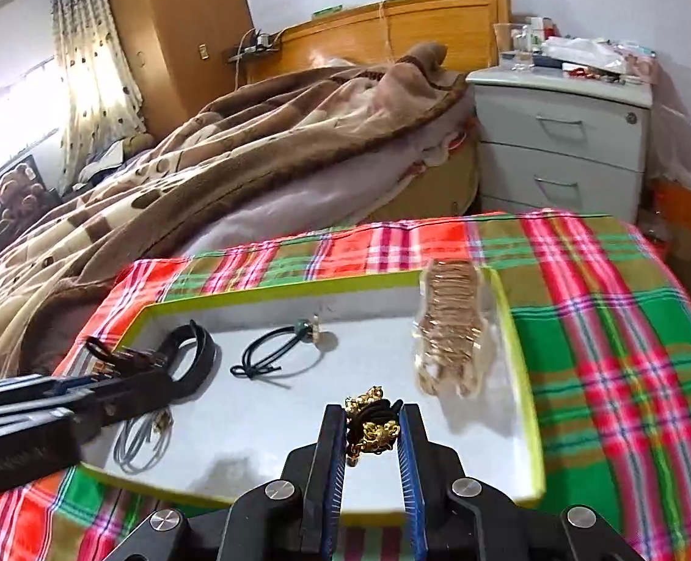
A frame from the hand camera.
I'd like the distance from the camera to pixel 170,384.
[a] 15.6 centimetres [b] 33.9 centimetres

[a] 15.6 centimetres

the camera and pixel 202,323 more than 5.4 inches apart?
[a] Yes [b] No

[a] Yes

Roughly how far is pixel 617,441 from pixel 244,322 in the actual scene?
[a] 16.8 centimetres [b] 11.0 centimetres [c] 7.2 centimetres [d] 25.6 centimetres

[d] 25.6 centimetres

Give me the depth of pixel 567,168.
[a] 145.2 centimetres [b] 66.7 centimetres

[b] 66.7 centimetres

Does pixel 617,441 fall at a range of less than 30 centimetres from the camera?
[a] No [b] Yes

[b] Yes

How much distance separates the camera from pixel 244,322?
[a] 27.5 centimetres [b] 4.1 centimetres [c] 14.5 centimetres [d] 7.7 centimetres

[a] 27.5 centimetres

